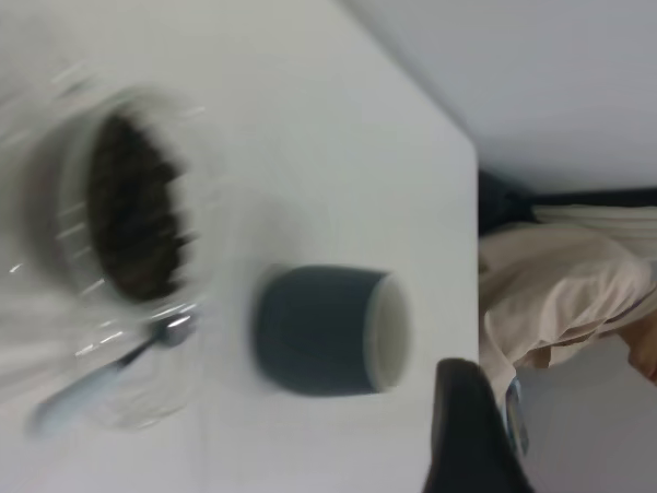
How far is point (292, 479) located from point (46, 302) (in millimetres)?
262

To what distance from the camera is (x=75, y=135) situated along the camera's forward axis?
0.821ft

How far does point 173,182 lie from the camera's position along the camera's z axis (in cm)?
28.6

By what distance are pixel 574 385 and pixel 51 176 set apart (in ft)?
5.359

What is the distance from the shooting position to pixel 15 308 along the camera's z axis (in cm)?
29.8

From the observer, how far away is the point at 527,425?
1723mm

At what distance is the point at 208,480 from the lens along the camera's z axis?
415mm

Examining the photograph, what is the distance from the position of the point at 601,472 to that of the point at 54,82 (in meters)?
1.654

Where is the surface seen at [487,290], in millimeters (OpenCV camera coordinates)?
(264, 73, 1113)

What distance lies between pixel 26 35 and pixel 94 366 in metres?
0.159

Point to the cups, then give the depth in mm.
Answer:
(327, 329), 434 mm

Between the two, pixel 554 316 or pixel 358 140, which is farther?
pixel 554 316

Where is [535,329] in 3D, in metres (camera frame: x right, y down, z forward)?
(0.330, 0.133, 1.070)

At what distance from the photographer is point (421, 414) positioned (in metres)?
0.754

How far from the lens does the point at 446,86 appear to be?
2.625 feet

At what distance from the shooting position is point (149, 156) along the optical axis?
0.272 m

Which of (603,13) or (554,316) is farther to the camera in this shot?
(554,316)

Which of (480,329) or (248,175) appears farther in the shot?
(480,329)
